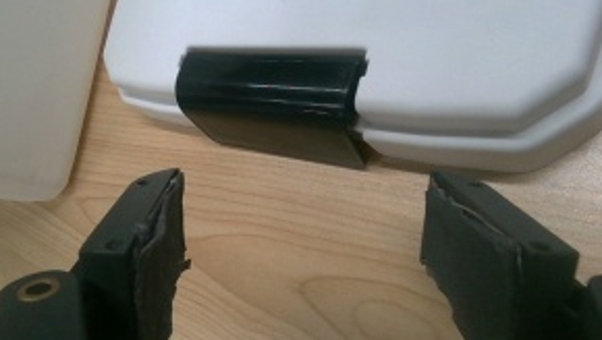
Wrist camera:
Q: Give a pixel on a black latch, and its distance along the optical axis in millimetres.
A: (272, 104), 140 millimetres
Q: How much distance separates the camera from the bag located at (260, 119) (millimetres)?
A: I can't spot any bag.
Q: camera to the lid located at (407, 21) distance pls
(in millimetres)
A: about 125 millimetres
